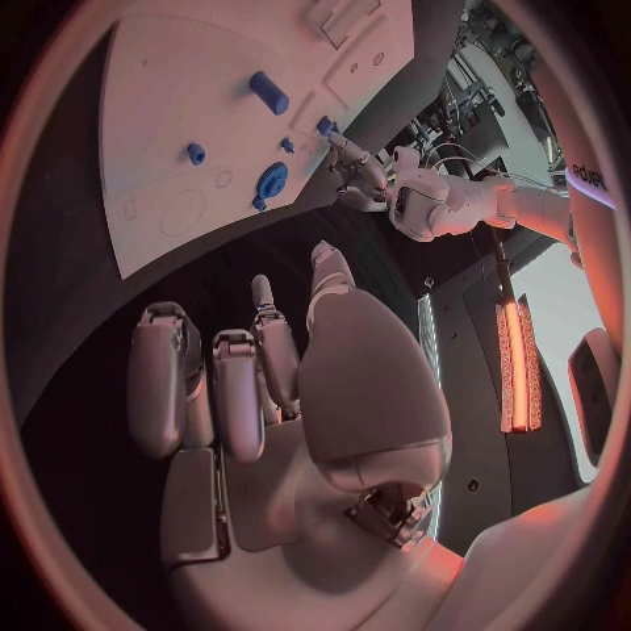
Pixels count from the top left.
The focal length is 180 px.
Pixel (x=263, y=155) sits 20.9cm from the camera.
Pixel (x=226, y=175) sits 18.8cm from the camera.
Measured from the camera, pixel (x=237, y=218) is 29.3cm away.
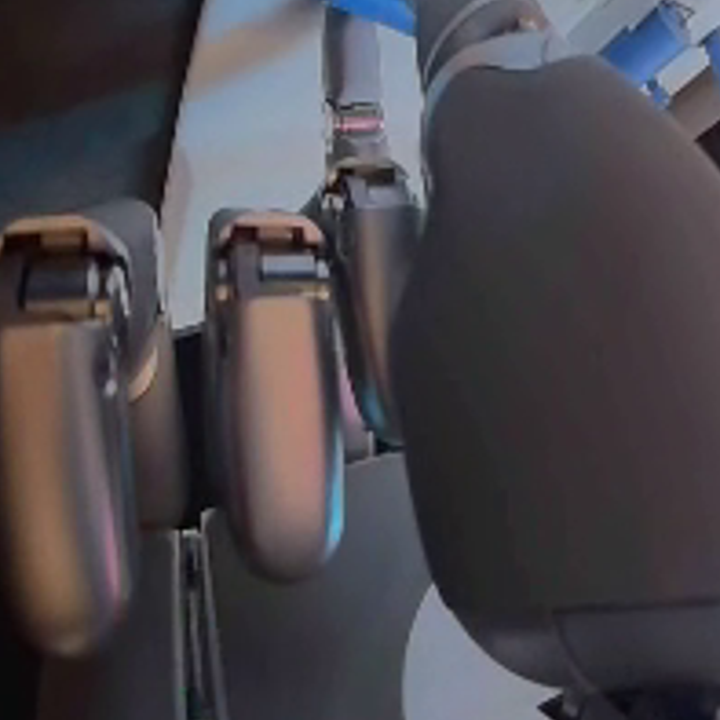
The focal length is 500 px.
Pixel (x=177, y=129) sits 14.5cm from the camera.
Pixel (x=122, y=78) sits 11.8cm from the camera.
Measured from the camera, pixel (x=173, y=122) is 14.4cm away.
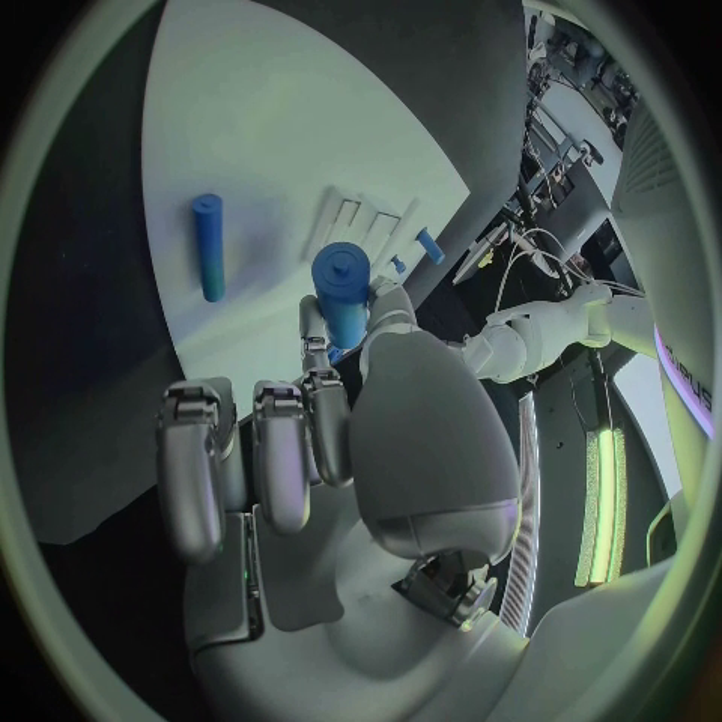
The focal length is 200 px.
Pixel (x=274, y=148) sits 7.5cm from the camera.
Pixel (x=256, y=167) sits 7.7cm from the camera.
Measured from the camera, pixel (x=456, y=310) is 229.9cm away.
